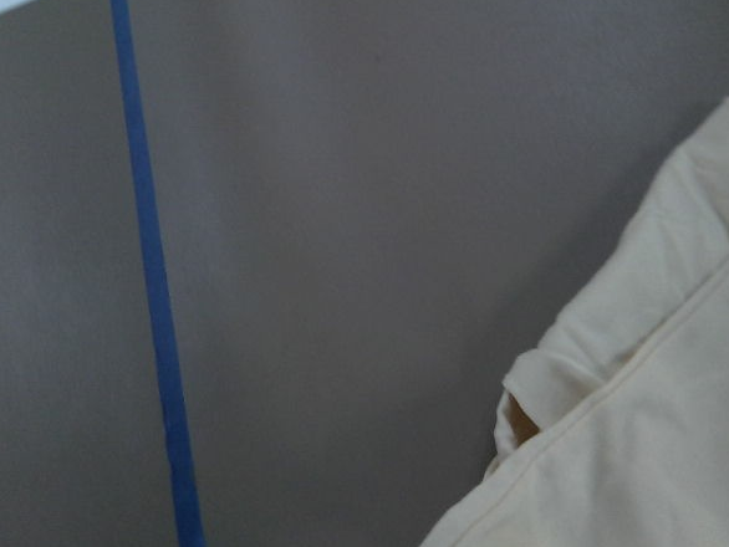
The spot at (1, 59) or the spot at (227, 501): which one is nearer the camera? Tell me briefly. The spot at (227, 501) is closer.
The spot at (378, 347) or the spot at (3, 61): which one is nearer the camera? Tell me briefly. The spot at (378, 347) is closer.
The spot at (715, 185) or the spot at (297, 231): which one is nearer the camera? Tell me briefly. The spot at (715, 185) is closer.
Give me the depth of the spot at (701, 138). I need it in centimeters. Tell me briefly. It's roughly 23.6 centimeters from the lens.
